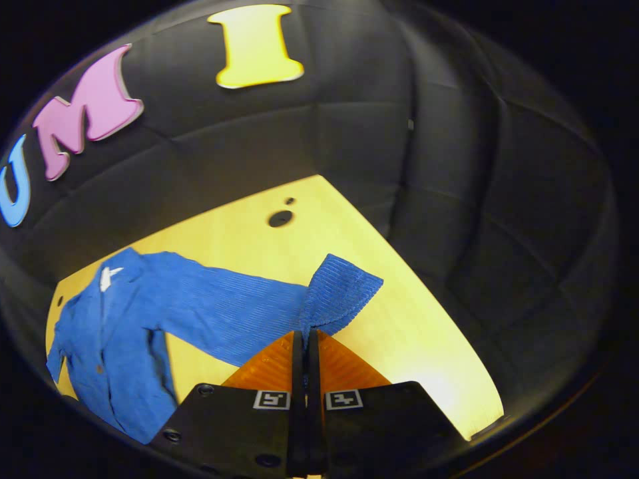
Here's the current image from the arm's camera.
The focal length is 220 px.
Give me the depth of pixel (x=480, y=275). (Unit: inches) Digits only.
20.0
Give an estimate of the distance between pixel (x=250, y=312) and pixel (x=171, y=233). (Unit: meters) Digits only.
0.365
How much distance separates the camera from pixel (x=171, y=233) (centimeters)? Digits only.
43.9
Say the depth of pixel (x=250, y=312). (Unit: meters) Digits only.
0.249
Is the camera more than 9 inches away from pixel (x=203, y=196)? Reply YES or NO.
YES
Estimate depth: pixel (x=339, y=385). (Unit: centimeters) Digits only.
7.0
